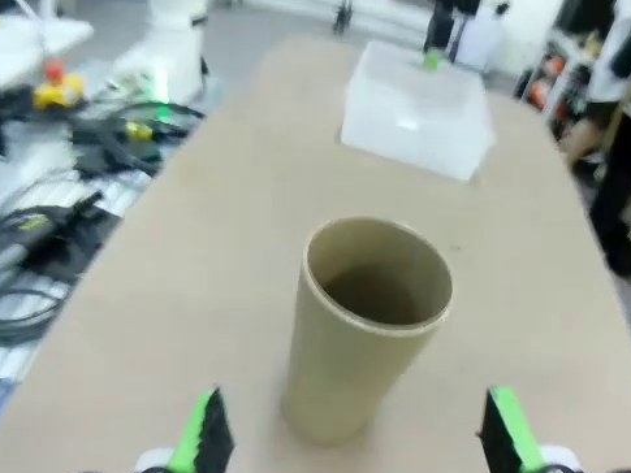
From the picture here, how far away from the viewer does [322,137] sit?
0.654 metres

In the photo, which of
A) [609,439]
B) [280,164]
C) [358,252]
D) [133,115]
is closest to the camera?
[358,252]

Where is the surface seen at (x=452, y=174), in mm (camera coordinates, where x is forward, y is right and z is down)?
(639, 189, -88)

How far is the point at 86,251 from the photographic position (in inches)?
23.10

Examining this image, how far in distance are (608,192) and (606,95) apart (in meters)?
0.491

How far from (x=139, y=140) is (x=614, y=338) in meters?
0.789

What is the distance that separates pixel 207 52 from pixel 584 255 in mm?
2735

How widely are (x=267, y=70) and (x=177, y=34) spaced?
0.639ft

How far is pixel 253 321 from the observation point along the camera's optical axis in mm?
401

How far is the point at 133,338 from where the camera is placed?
364mm

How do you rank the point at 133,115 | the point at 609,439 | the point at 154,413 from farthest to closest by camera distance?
the point at 133,115 → the point at 609,439 → the point at 154,413

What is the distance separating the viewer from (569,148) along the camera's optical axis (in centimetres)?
223.1

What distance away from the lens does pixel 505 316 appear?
1.510 ft

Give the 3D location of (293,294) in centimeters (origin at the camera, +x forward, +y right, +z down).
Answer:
(43.3, -2.1, 5.3)

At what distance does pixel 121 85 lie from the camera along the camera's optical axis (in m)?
0.843

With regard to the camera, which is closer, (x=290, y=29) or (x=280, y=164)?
(x=280, y=164)

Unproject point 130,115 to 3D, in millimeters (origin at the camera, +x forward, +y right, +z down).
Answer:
(812, -341, -225)

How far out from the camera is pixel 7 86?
0.808 m

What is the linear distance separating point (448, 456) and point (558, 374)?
0.163 m

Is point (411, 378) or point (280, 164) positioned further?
point (280, 164)

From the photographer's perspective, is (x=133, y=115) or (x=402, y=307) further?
(x=133, y=115)

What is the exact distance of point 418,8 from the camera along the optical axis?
3.491 metres

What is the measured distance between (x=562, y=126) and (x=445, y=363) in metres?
2.829
